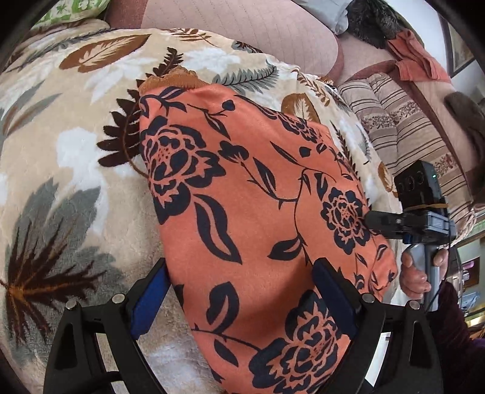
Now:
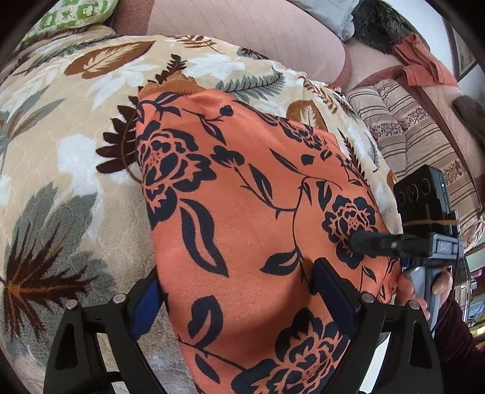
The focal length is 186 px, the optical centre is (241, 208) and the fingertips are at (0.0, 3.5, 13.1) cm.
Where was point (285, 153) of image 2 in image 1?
[284, 145]
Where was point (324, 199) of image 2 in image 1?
[321, 190]
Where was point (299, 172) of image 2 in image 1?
[299, 164]
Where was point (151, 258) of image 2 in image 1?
[158, 250]
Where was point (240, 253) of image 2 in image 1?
[250, 242]
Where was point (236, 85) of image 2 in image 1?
[232, 79]
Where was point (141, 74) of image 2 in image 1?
[138, 67]
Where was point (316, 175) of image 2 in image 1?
[313, 167]
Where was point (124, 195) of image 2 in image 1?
[128, 187]
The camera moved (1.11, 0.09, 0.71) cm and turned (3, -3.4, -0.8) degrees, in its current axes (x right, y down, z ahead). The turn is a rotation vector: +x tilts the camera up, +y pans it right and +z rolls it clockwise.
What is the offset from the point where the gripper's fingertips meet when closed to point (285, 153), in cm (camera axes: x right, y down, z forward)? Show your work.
Same point in image 1: (284, 145)
Lens distortion: small
Without the rotation = (284, 145) rotated by (-3, 3.4, 0.8) degrees = (296, 155)
Shift in x = 296 − 285 = 11 px
Pixels from centre = 296 − 241 = 55 px
Depth = (focal length × move right − pixels from centre × move ahead) / shift = (186 × 1.11 − 55 × 0.71) / 11 = (206.46 − 39.05) / 11 = 167.41 / 11 = 15.2 cm
Right of the camera ≈ 3.7 cm
Down from the camera ≈ -4.7 cm
From the fingertips = (right, down, depth) − fingertips = (3.7, -4.7, 15.2) − (0.0, 3.5, 13.1) = (3.7, -8.2, 2.1) cm
Between the fingers? no
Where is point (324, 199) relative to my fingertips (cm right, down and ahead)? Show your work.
Same point in image 1: (321, 190)
Lens distortion: small
Without the rotation = (321, 190) rotated by (-3, 3.4, 0.8) degrees = (334, 201)
Shift in x = 334 − 324 = 10 px
Pixels from centre = 334 − 241 = 93 px
Depth = (focal length × move right − pixels from centre × move ahead) / shift = (186 × 1.11 − 93 × 0.71) / 10 = (206.46 − 66.03) / 10 = 140.43 / 10 = 14.0 cm
Right of the camera ≈ 6.7 cm
Down from the camera ≈ -0.7 cm
From the fingertips = (right, down, depth) − fingertips = (6.7, -0.7, 14.0) − (0.0, 3.5, 13.1) = (6.7, -4.2, 0.9) cm
Between the fingers? no
